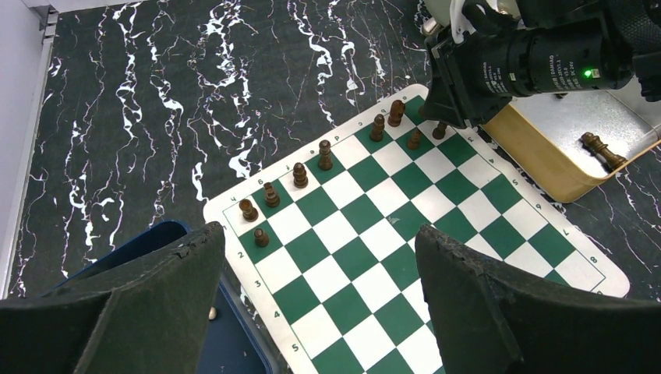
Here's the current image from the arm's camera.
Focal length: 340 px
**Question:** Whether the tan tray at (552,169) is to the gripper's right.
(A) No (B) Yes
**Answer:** B

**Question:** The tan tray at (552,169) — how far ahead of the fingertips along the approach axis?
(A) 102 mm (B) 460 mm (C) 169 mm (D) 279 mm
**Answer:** C

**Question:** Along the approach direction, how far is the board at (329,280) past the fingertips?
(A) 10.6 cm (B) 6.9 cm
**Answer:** B

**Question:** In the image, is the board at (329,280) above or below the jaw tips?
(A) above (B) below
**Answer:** B

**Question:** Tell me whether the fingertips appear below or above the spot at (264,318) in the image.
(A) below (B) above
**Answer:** B

